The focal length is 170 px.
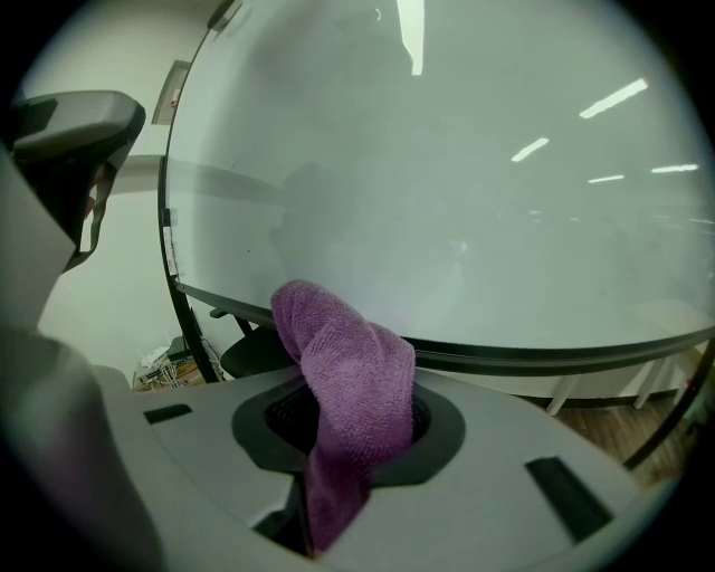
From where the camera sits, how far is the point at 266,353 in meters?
0.648

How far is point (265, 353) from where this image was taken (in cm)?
64.8

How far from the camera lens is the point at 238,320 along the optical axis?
0.745m

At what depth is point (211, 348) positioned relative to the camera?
2.748ft

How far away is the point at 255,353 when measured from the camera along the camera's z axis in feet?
2.107
